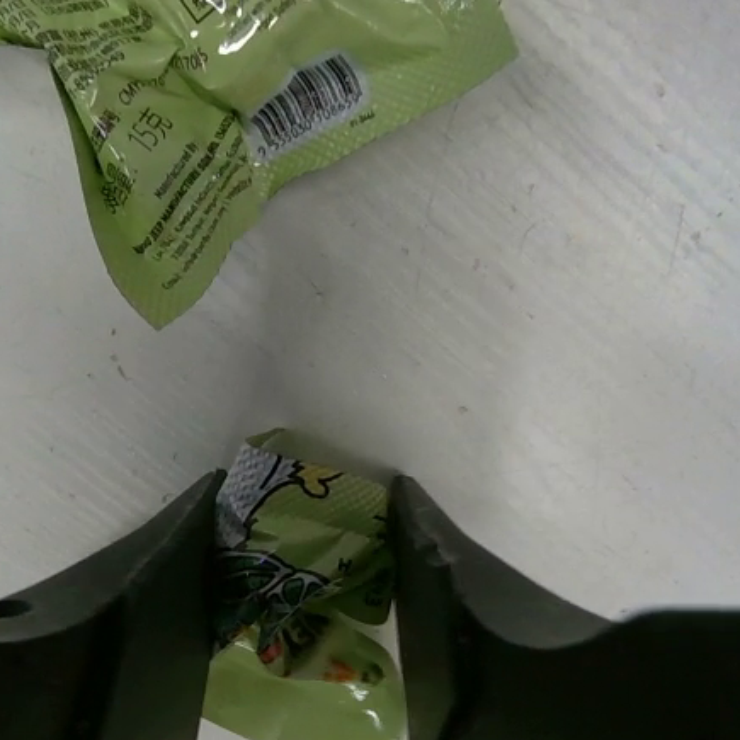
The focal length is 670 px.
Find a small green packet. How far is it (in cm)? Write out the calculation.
Position in the image: (301, 684)
Edges: (217, 610), (383, 621)
Apparent span = sqrt((383 - 217)^2 + (621 - 610)^2) = 166 px
Physical span ≈ 3.3 cm
Depth = focal length * physical span / apparent span = 670 * 3.3 / 166 = 13.3 cm
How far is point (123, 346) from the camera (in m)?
0.14
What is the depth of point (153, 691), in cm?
8.3
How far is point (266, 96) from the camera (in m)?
0.11
